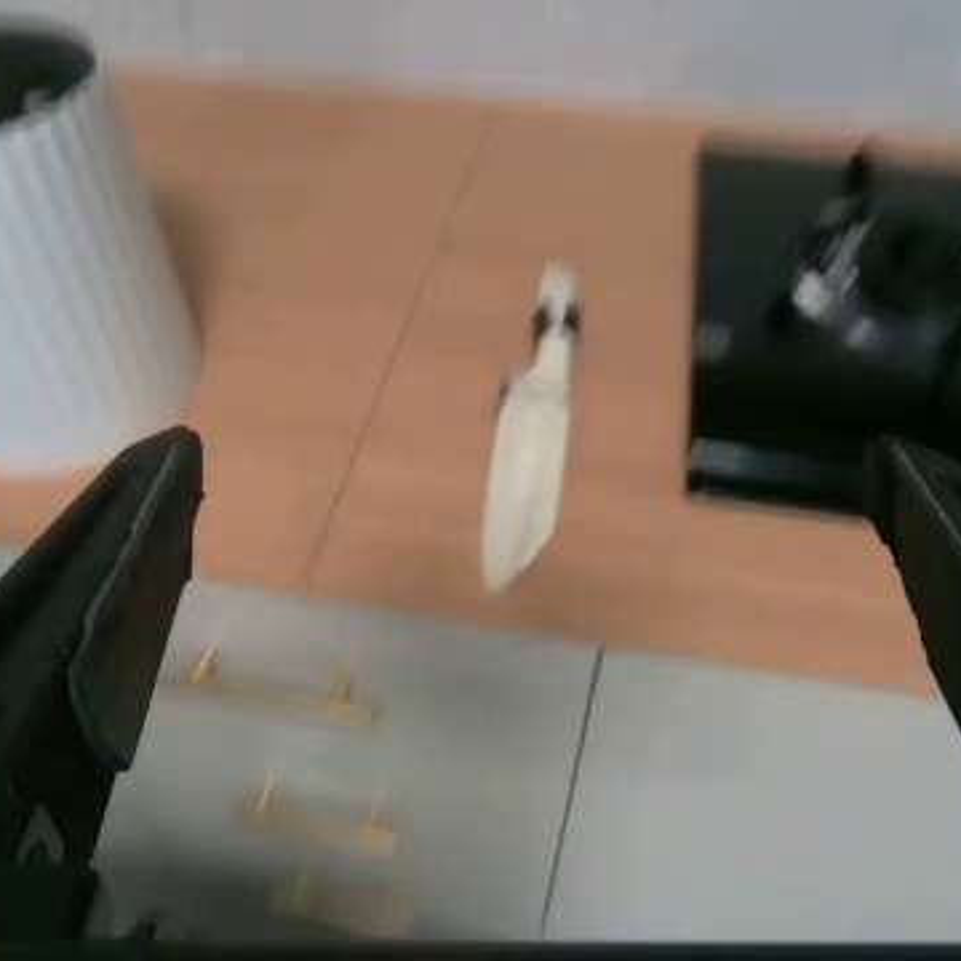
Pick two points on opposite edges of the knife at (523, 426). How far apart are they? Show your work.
Actual size ~ 4.1 cm
Edge pixels: (499, 423), (567, 432)
Size in pixels = sqrt((567 - 499)**2 + (432 - 423)**2) = 69 px
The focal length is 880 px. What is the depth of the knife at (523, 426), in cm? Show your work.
Depth = focal length * actual size / size in pixels = 880 * 4.1 / 69 = 52.3 cm
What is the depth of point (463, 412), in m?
0.55
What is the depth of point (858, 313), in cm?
60.0
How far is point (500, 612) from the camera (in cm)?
45.0
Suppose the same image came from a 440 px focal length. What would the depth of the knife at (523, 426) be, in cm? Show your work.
Depth = focal length * actual size / size in pixels = 440 * 4.1 / 69 = 26.1 cm
